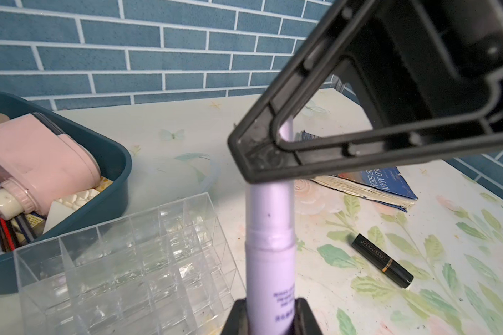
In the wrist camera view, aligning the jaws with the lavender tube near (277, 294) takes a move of 2 mm to the right and 28 mm up.
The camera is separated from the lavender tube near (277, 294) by 67 mm.
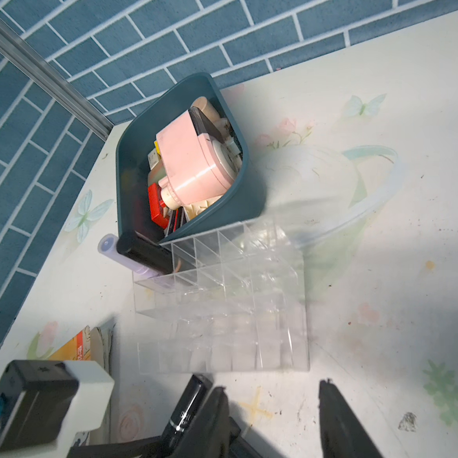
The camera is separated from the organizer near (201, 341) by 261 mm.
